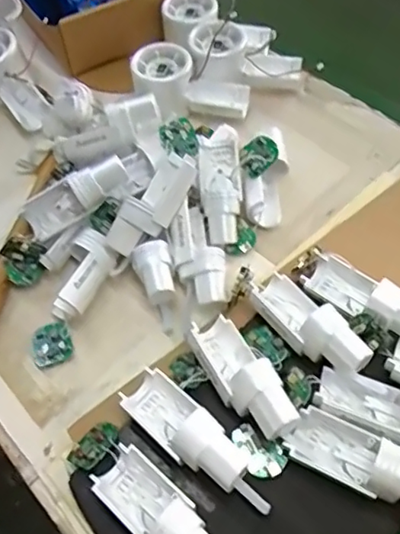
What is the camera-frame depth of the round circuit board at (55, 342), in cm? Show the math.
Opposite edges: (31, 352), (71, 336)
True size across the view ≈ 3.2 cm
Apparent size = √((71 - 31)² + (352 - 336)²) = 43 px
Focal length ≈ 570 px
Distance from the camera = focal length · true size / apparent size = 570 · 3.2 / 43 = 42.4 cm
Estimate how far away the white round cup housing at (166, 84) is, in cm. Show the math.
Opposite edges: (164, 41), (164, 120)
True size across the view ≈ 7.8 cm
Apparent size = 120 - 41 = 79 px
Distance from the camera = focal length · true size / apparent size = 570 · 7.8 / 79 = 56.3 cm
